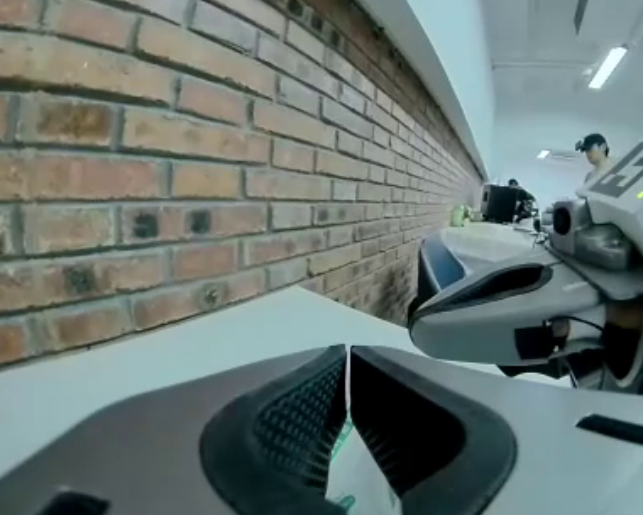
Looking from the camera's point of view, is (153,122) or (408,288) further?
(408,288)

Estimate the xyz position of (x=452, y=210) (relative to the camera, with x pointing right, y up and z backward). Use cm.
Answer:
(107.8, 37.2, -191.6)

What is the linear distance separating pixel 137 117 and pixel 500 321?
1.310ft

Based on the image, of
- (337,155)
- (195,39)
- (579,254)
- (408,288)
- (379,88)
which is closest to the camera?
(579,254)

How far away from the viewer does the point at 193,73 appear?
28.4 centimetres

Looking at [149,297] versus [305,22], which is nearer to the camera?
[149,297]

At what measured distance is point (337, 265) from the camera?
0.688 m

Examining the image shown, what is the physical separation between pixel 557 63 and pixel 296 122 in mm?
3922

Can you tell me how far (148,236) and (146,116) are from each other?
15.3cm

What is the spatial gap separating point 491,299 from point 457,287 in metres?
0.040

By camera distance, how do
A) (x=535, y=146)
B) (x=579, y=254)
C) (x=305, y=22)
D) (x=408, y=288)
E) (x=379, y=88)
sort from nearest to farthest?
(x=579, y=254)
(x=305, y=22)
(x=379, y=88)
(x=408, y=288)
(x=535, y=146)

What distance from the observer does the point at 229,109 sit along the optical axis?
345mm

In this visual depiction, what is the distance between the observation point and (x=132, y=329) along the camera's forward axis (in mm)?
312

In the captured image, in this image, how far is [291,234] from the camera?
20.64 inches

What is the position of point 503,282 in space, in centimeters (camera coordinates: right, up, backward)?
(12.5, -2.0, -15.3)

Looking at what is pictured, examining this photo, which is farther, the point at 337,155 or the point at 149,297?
the point at 337,155

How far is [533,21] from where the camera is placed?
1.435 metres

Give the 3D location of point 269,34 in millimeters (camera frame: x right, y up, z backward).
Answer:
(-99, 381, -347)

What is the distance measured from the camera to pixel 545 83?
237.9 cm

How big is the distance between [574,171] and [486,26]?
9.718 ft

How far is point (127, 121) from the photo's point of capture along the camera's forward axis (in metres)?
0.245

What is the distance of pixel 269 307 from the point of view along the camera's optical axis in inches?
18.31

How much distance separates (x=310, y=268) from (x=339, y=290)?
0.165 metres
